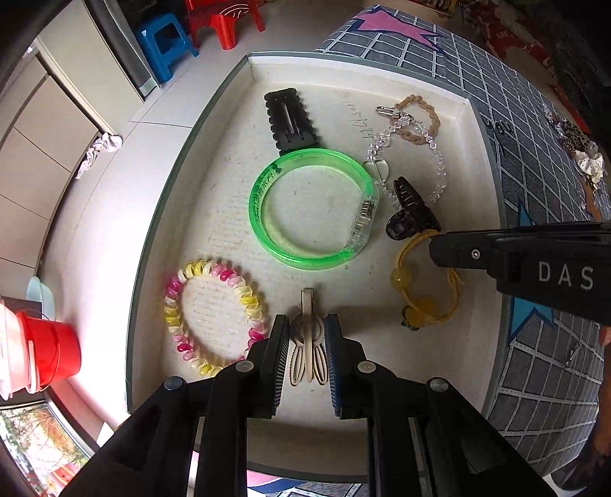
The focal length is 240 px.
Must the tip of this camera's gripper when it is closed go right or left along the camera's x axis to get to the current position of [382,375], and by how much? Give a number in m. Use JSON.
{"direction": "right", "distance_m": 0.026}

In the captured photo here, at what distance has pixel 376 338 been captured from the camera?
12.8cm

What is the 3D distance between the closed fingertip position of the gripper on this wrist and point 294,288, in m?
0.021

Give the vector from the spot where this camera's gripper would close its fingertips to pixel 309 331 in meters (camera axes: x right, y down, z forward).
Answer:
(0.001, 0.004, -0.004)

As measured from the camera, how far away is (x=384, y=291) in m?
0.134

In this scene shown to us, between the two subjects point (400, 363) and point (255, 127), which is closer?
point (400, 363)

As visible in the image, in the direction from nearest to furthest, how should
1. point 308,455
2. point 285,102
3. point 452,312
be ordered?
point 308,455
point 452,312
point 285,102

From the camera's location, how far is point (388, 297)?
0.133 m

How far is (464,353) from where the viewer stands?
0.410 feet

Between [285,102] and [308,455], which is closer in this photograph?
[308,455]

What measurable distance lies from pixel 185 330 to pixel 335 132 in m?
0.173

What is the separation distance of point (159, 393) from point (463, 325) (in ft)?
0.554

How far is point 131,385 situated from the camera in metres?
0.093

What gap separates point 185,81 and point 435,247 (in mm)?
1519

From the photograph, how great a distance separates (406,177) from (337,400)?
14.5cm

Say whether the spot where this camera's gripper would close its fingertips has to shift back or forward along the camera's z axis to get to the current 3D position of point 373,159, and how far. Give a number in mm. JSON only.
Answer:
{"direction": "forward", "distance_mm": 21}

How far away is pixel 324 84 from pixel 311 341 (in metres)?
0.211

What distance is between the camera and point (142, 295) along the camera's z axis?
4.25 inches

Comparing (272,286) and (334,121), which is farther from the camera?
(334,121)

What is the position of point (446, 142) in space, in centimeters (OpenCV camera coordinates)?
(11.9, -10.3, 15.9)

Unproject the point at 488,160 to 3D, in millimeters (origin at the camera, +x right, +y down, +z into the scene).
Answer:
(134, -75, 125)

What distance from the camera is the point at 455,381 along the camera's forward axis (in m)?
0.122

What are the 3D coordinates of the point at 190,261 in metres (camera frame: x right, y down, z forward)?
(-0.076, 0.000, 0.139)

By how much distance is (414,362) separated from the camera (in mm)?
125

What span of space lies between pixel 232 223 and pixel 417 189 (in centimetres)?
12.8

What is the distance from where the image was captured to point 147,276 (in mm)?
112

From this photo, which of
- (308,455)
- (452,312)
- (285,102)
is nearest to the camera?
(308,455)
